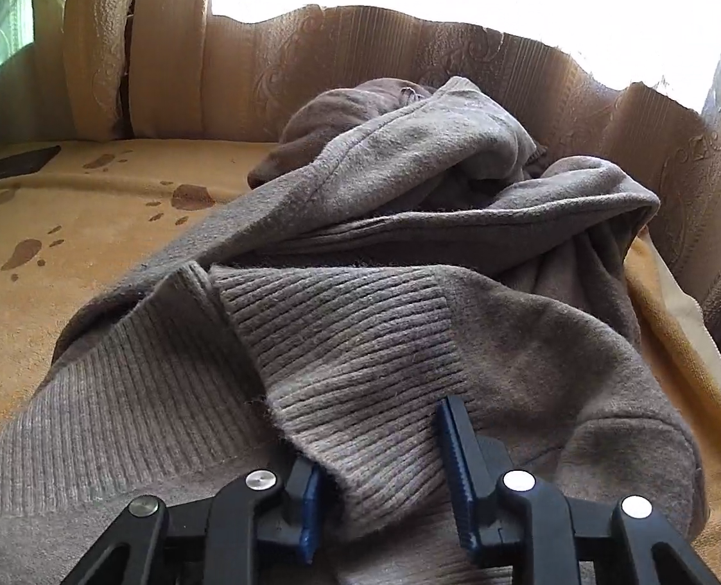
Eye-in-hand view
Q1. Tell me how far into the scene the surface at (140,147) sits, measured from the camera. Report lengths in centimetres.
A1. 38.9 cm, roughly.

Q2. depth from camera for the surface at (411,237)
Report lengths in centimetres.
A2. Its depth is about 15.7 cm.

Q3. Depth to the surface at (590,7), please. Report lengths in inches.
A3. The camera is 11.0 in from the surface at (590,7).

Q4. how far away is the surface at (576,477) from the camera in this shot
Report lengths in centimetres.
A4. It's about 9.5 cm away.

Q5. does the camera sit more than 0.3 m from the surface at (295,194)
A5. Nope.

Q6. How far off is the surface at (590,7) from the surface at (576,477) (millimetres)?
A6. roughly 438 mm

